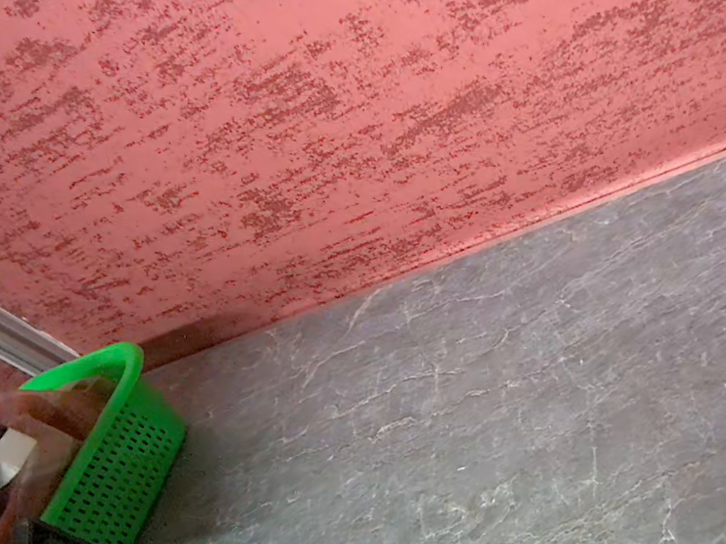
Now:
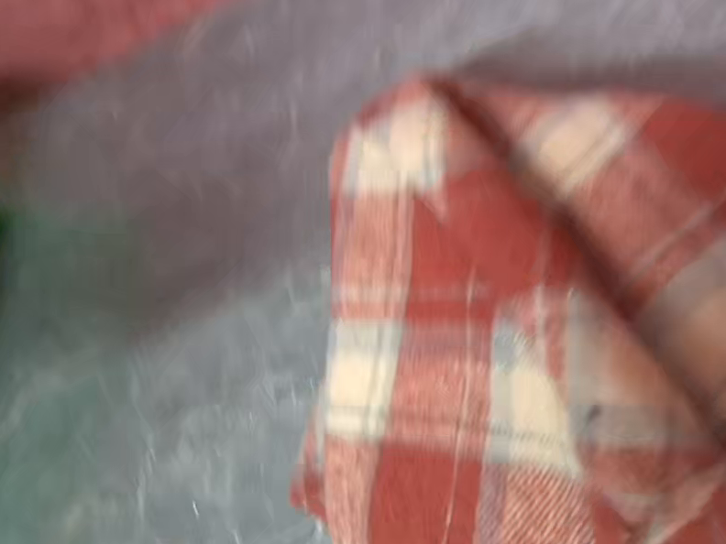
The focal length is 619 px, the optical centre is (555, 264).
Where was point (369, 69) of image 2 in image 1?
[499, 344]
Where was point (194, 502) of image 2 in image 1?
out of view
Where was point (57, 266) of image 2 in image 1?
[226, 482]
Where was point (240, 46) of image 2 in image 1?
[399, 317]
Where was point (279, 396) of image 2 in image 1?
out of view
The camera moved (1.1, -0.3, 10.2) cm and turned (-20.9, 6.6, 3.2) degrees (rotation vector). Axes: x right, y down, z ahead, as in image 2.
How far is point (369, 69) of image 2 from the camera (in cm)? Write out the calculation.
Match in image 1: (499, 344)
Lens distortion: small, but non-square pixels can throw off triangulation
Depth by eye ≈ 38.9 cm
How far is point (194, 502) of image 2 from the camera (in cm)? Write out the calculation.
Match in image 1: out of view, so can't triangulate
Depth by eye ≈ 34.1 cm
